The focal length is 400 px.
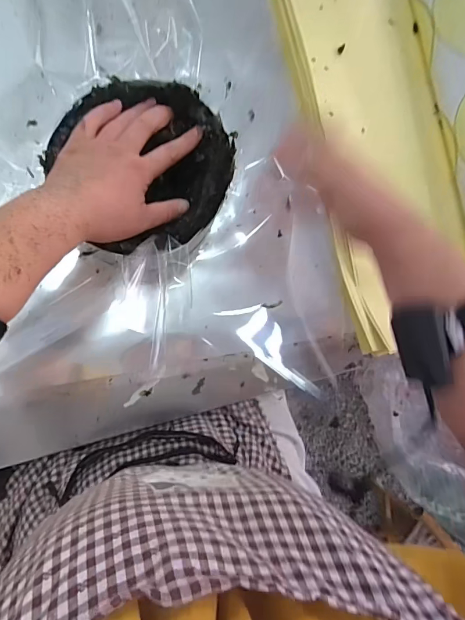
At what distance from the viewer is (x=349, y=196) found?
1.228ft

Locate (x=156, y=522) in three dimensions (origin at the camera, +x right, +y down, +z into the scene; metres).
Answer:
(-0.041, 0.112, 0.213)

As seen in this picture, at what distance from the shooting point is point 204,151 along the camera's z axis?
400 millimetres

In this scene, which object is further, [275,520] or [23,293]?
[23,293]

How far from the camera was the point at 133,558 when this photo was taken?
0.627ft

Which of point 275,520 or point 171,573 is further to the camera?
point 275,520

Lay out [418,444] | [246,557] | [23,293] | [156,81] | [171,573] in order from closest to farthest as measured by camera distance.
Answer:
[171,573] < [246,557] < [23,293] < [156,81] < [418,444]

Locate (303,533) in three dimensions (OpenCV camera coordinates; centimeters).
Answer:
(3.9, 12.5, 23.3)

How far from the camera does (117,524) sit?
8.33 inches

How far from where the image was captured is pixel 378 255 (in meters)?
0.36

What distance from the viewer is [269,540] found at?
0.738ft

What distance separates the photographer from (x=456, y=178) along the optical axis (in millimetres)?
540

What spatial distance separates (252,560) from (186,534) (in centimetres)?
3.5

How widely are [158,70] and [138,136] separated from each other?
0.07 metres

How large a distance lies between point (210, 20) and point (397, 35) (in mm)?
257

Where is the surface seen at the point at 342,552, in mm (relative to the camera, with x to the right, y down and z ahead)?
(58, 129, 223)

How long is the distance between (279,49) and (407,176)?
9.12 inches

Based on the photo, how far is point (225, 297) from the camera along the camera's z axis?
481mm

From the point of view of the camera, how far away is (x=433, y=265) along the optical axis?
33.5 centimetres

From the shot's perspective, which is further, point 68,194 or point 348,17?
point 348,17

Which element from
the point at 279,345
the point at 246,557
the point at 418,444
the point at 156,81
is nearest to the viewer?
the point at 246,557

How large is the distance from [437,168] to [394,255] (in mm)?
272

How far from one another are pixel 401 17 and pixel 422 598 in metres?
0.65
